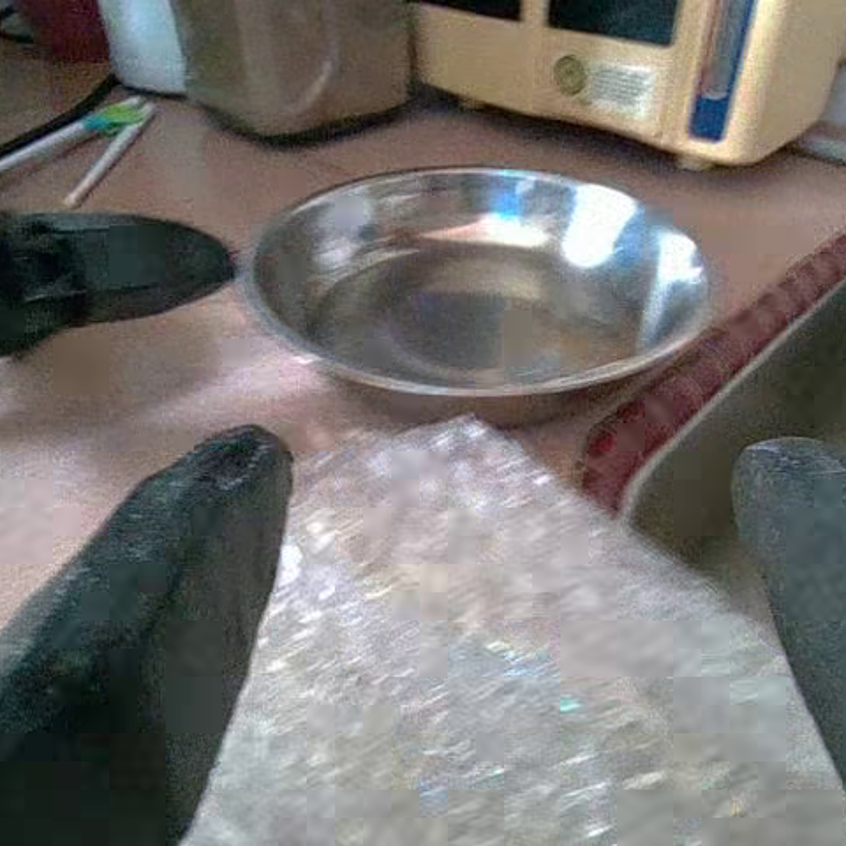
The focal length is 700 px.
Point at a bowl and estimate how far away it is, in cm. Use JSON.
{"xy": [474, 275], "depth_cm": 27.9}
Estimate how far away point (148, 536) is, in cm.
6.8
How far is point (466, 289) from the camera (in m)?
0.274
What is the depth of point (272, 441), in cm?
9.4
